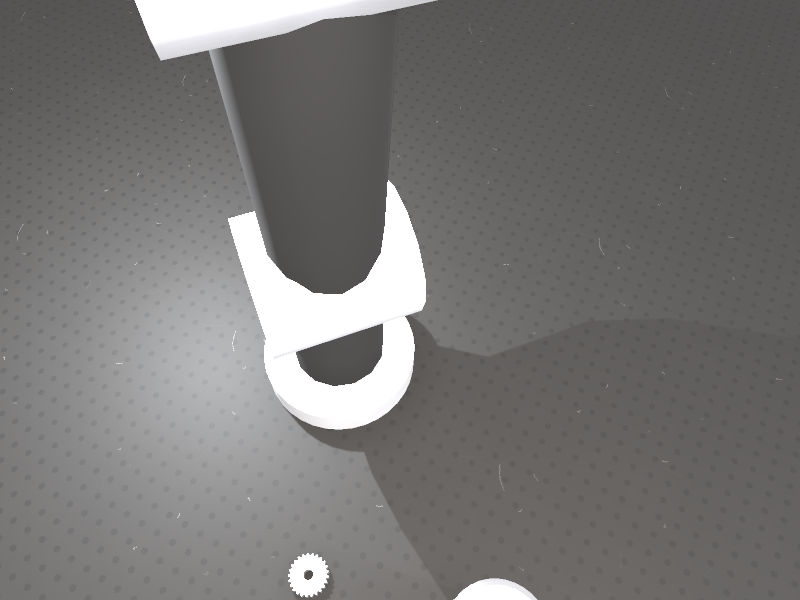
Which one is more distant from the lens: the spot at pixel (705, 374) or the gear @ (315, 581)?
The spot at pixel (705, 374)

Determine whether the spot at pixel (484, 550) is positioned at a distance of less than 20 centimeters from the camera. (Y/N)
N

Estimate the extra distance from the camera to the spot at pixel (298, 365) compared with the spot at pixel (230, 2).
About 36.5 centimeters

